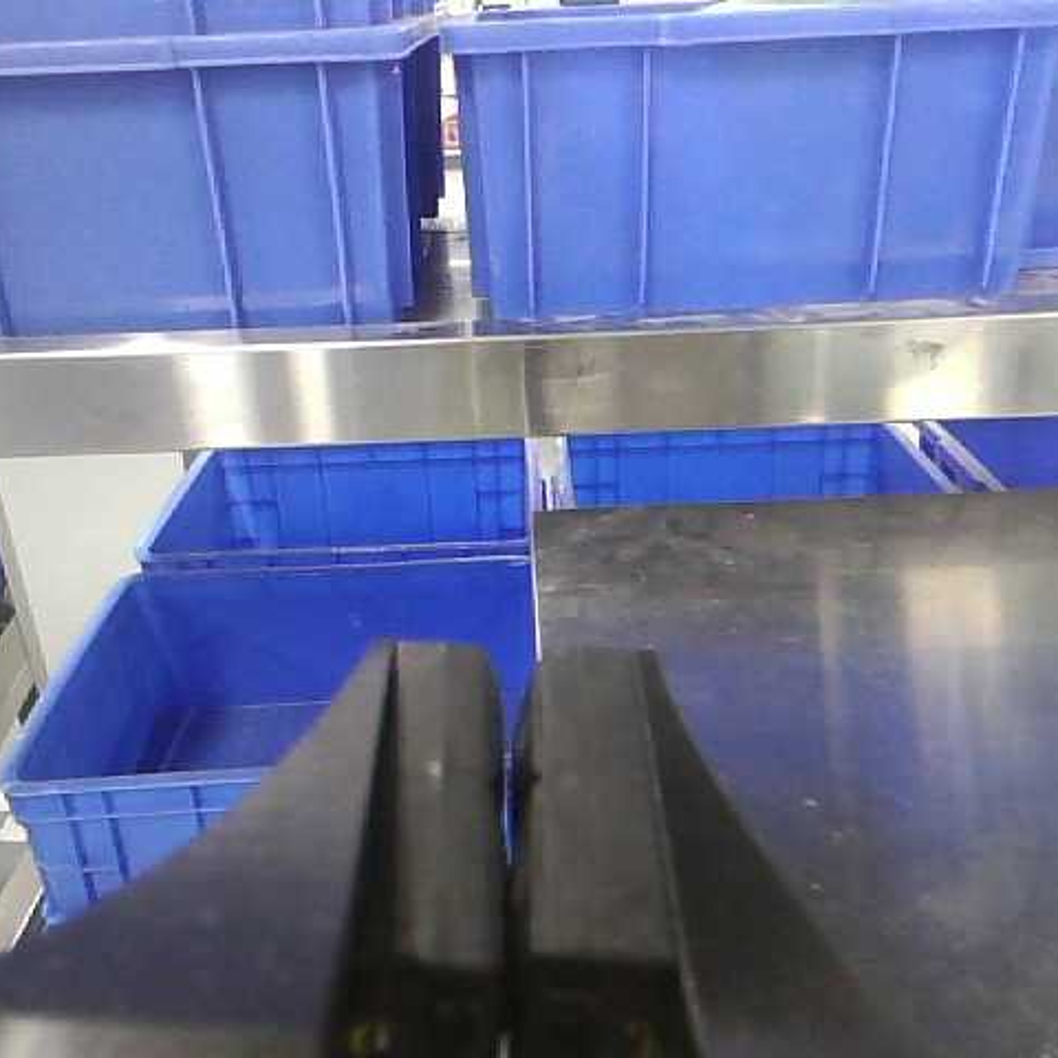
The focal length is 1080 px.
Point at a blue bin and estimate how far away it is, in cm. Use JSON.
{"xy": [671, 155], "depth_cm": 62.8}
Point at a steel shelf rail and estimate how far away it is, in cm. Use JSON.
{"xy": [1048, 351], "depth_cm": 58.8}
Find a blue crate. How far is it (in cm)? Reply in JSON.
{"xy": [201, 673], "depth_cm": 110.6}
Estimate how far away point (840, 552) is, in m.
0.56
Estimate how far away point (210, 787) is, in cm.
80.7
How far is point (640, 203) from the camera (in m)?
0.64
